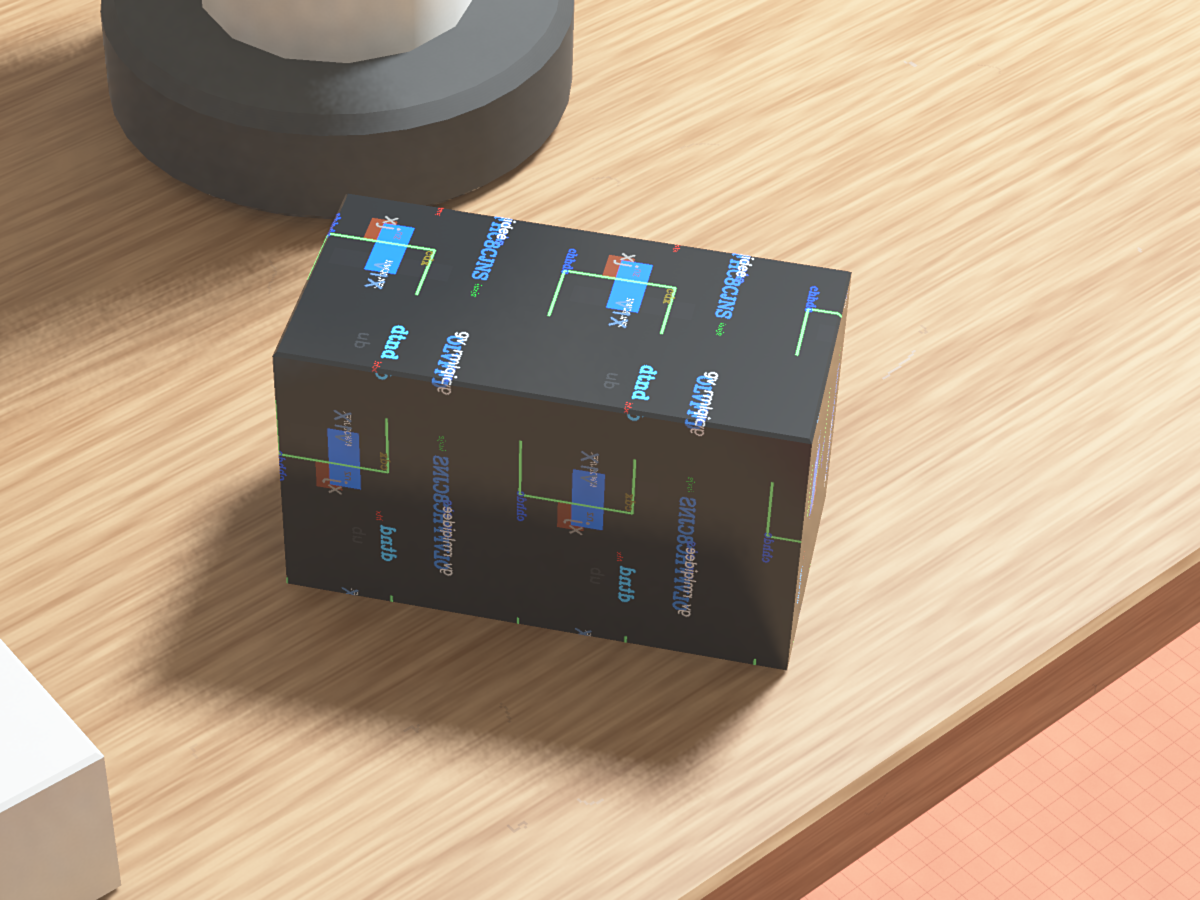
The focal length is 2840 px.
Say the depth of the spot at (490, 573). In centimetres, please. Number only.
65.4

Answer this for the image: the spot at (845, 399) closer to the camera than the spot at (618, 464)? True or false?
False.

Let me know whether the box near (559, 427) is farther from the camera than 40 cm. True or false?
True.

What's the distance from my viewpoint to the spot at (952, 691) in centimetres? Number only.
65.3

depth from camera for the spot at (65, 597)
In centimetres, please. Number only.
66.7

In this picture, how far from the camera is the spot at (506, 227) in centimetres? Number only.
65.7

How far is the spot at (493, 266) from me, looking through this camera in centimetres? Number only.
64.7

